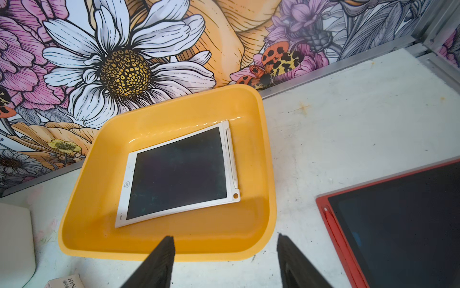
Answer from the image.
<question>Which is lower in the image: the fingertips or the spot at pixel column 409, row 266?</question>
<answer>the spot at pixel column 409, row 266</answer>
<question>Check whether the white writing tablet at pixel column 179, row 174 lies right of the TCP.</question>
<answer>no</answer>
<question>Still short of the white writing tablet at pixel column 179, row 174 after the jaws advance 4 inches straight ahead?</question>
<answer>yes</answer>
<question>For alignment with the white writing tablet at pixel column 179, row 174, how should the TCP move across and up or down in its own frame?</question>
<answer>3.7 inches left; 3.7 inches down</answer>
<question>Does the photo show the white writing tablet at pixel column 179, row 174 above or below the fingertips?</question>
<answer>above</answer>
